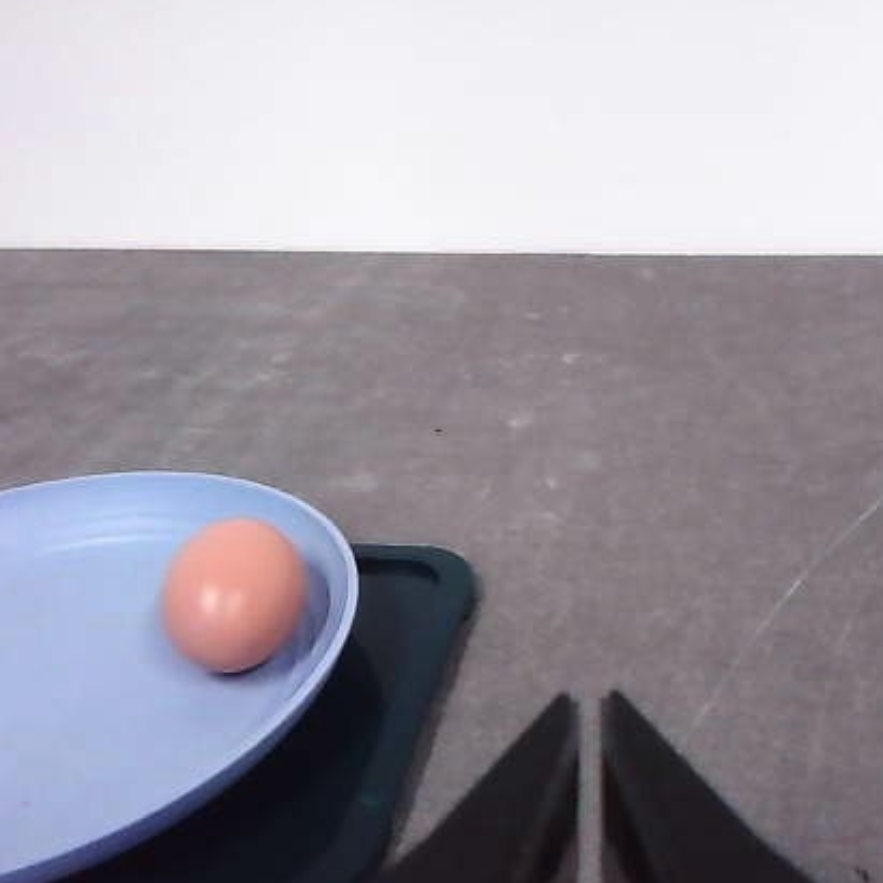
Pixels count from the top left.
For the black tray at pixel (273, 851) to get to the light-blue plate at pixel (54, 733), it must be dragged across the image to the left.
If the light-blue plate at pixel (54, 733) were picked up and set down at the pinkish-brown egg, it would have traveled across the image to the right.
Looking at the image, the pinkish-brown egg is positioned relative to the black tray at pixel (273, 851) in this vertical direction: up.
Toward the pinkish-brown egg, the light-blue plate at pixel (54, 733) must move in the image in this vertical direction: up.
